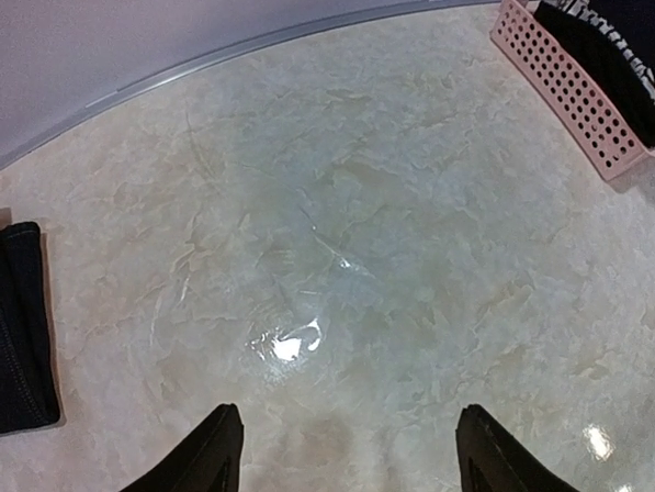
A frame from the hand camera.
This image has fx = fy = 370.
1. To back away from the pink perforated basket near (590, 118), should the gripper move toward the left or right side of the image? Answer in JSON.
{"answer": "left"}
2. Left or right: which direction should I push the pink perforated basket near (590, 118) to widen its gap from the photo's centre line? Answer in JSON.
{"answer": "right"}
